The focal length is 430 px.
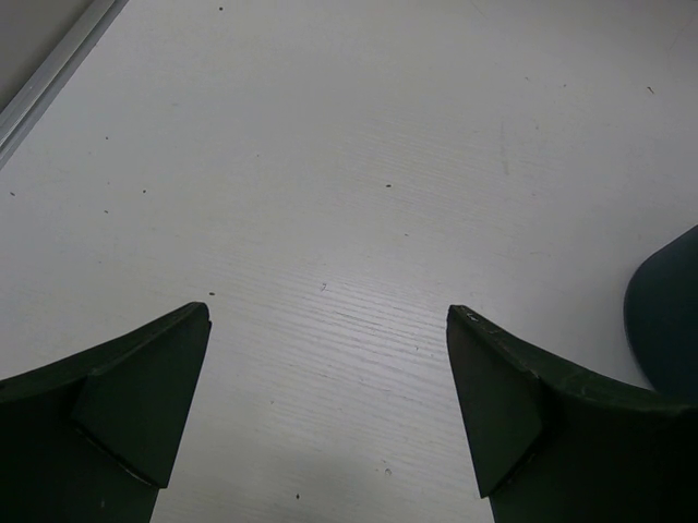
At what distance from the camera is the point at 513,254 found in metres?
0.322

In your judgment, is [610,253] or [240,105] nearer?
[610,253]

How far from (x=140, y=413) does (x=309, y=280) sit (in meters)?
0.201

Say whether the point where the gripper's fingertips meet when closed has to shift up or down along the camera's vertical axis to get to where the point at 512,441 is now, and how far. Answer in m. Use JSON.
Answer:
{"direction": "down", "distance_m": 0.021}

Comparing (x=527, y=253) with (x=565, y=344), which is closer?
(x=565, y=344)

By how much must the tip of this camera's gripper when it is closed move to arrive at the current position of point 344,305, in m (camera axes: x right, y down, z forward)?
(0.008, 0.011, 0.145)

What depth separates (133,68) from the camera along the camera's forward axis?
0.367m

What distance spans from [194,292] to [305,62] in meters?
0.234

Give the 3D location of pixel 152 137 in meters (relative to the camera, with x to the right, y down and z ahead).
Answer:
(-0.150, -0.102, 0.338)

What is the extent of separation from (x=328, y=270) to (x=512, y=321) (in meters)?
0.134

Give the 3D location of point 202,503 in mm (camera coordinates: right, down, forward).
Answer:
(-78, 135, 240)

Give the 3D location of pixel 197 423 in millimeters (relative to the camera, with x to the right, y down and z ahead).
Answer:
(-86, 95, 256)

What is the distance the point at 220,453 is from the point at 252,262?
0.409 ft

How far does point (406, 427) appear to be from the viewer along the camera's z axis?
265 mm

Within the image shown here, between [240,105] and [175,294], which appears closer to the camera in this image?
[175,294]

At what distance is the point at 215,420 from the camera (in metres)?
0.258

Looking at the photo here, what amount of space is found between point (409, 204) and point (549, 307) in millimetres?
127

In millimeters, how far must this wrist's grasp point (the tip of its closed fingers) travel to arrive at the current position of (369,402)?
141

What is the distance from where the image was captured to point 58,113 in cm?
34.1

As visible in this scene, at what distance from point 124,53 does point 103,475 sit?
0.393 meters

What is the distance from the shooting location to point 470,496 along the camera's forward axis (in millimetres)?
253

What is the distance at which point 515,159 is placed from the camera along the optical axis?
36.0 centimetres

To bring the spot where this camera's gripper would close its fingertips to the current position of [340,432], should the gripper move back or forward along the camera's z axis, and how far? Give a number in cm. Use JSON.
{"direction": "forward", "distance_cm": 11.2}

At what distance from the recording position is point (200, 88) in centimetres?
36.3

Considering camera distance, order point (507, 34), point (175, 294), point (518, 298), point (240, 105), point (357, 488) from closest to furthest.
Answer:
1. point (357, 488)
2. point (175, 294)
3. point (518, 298)
4. point (240, 105)
5. point (507, 34)

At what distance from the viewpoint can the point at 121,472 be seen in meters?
0.094

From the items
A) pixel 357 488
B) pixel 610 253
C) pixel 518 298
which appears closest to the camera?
pixel 357 488
